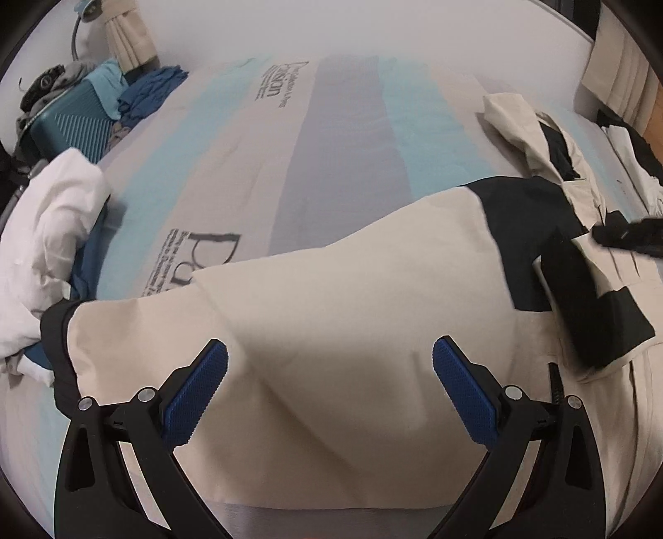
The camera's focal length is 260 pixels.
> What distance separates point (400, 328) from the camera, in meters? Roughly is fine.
0.17
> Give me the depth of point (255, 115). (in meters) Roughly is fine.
0.38
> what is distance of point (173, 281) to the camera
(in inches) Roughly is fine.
8
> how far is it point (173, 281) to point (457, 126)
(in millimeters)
484
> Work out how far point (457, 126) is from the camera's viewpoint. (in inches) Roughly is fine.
14
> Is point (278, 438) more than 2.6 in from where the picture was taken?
Yes.
